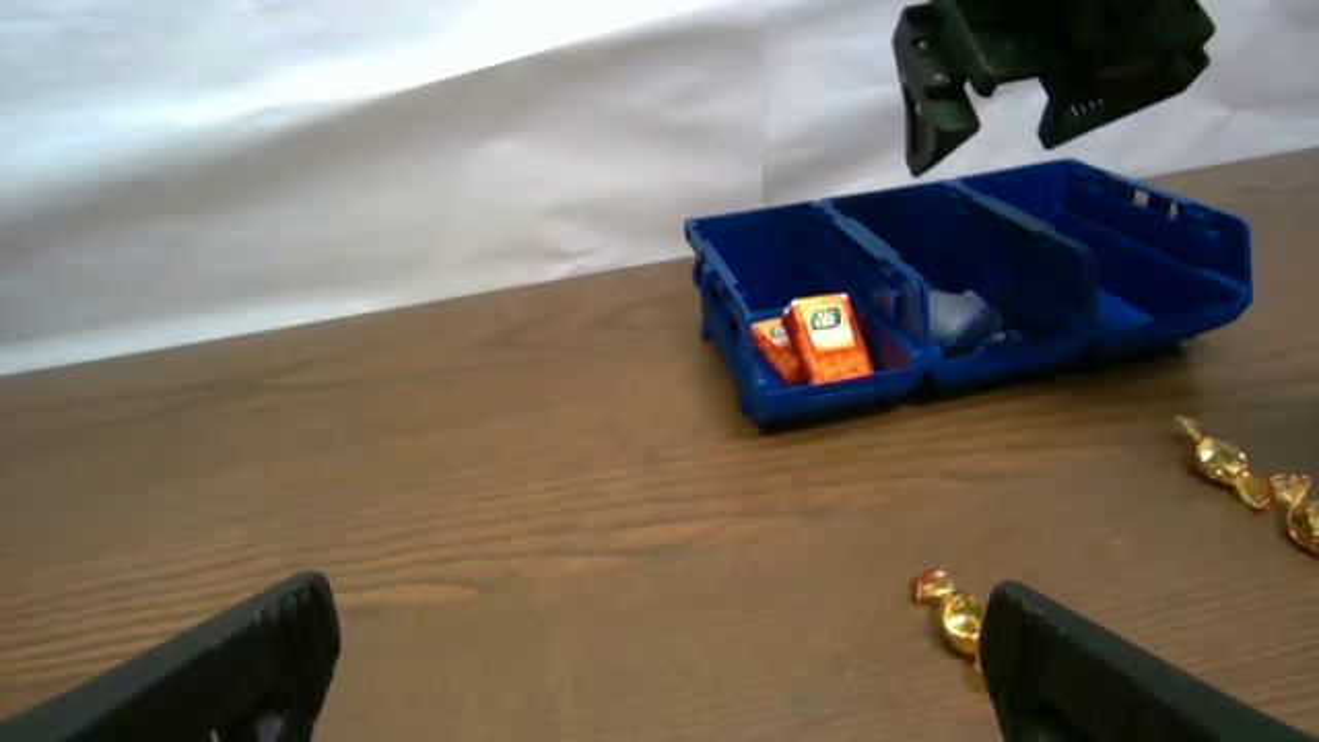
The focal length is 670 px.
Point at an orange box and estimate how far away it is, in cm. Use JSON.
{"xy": [821, 326], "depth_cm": 39.5}
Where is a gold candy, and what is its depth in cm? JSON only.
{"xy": [932, 584], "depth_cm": 28.6}
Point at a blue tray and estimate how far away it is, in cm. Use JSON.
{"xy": [1010, 244], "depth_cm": 42.2}
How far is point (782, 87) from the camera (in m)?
0.56
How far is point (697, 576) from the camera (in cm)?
31.1
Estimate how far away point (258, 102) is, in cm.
51.0
